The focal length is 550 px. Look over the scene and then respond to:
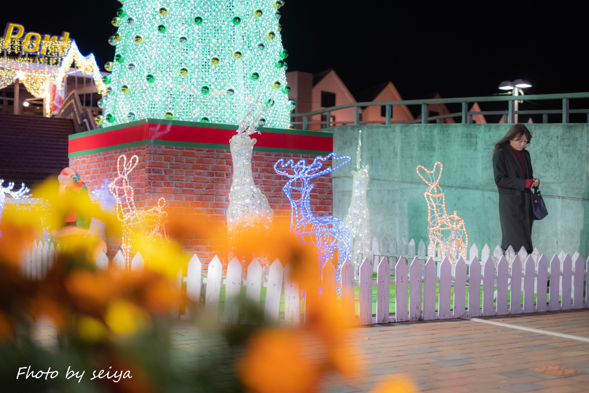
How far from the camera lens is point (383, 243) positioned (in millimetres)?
11148

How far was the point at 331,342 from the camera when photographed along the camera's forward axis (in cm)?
143

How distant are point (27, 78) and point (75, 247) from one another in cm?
3430

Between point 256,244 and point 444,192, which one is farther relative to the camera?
point 444,192

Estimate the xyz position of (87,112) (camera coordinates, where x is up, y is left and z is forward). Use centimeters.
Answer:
(344, 849, 2247)

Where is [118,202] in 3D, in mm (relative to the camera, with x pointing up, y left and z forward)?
(-102, 2828, 8836)

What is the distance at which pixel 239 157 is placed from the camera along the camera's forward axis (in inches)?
307

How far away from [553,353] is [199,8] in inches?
292

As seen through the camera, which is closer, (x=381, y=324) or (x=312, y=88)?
(x=381, y=324)

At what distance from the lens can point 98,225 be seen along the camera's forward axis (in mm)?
9852

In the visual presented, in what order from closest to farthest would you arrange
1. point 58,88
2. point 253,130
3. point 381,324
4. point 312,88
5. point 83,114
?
point 381,324 → point 253,130 → point 83,114 → point 58,88 → point 312,88

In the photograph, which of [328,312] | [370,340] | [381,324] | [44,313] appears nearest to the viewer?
[44,313]

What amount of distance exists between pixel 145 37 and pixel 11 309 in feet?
28.6

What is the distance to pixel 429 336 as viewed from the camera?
19.4ft

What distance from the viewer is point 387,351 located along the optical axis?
5.22 m

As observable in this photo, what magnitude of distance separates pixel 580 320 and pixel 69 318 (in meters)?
7.50

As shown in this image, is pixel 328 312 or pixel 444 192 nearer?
pixel 328 312

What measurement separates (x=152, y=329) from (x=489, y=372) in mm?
3968

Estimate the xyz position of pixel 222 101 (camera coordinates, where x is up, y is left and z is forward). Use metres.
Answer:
(1.66, 1.26, 9.58)

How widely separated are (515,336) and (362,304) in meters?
1.71

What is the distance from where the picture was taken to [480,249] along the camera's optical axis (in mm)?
12266

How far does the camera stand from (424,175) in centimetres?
1298

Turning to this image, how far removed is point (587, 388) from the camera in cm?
409
